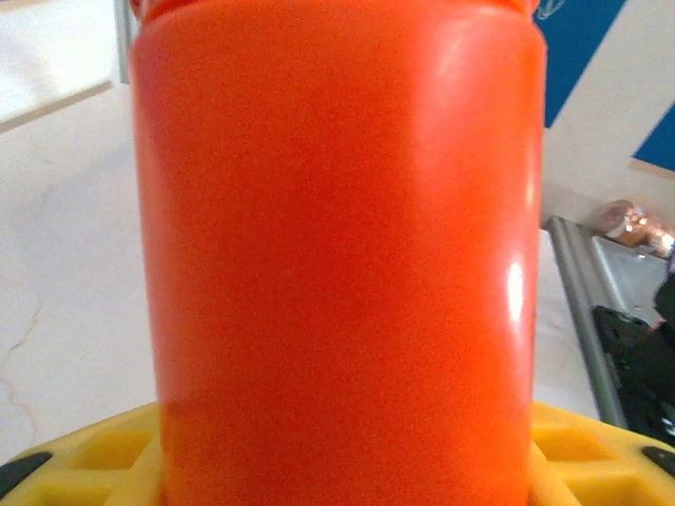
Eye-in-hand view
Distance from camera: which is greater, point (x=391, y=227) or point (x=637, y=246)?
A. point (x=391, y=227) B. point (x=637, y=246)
B.
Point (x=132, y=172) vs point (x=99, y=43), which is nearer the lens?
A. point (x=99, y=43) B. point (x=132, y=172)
B.
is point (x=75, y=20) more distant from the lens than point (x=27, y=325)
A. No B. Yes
B.
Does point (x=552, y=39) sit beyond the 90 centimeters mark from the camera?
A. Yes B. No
B.
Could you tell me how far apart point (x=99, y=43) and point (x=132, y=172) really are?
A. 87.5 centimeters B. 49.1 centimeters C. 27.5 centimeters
C.
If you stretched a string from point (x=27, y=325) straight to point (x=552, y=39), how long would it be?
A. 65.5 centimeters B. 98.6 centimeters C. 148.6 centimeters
A.
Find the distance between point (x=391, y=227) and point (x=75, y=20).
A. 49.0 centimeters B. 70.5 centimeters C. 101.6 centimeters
B.
